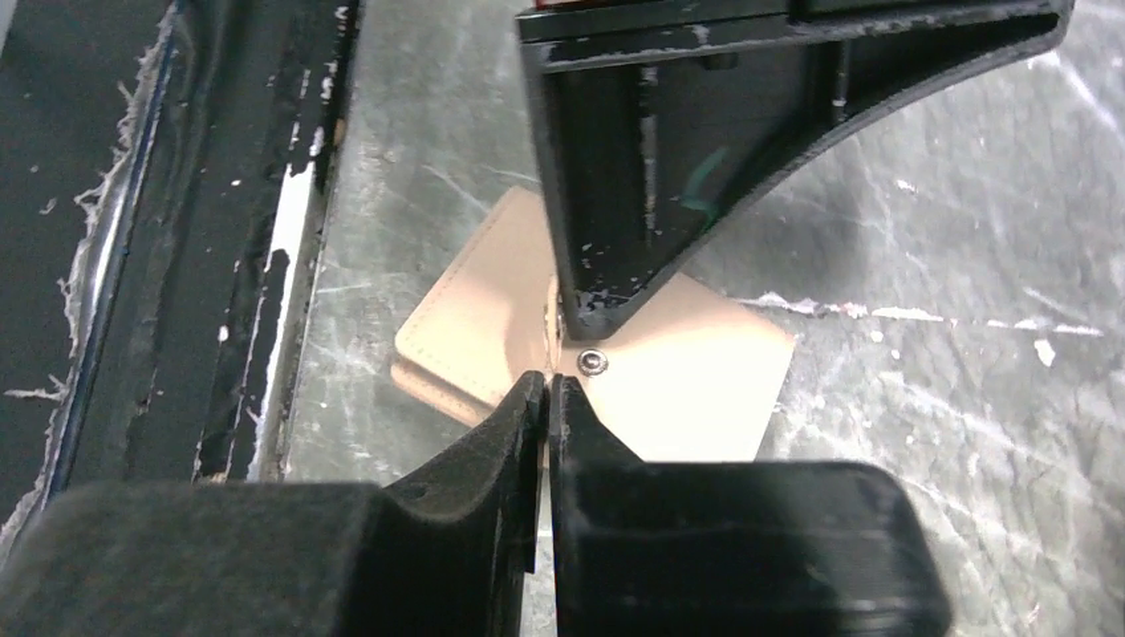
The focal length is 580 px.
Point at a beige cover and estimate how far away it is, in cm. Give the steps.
Pixel: (681, 394)
Endpoints: (441, 277), (756, 448)
Apparent span = sqrt((756 - 441)^2 + (448 - 277)^2) = 358 px
Physical span ≈ 10.4 cm
Distance from the camera = focal length * physical span / apparent span = 580 * 10.4 / 358 = 16.8 cm
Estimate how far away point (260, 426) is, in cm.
18.6
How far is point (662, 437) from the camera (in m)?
0.164
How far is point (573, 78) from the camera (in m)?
0.112
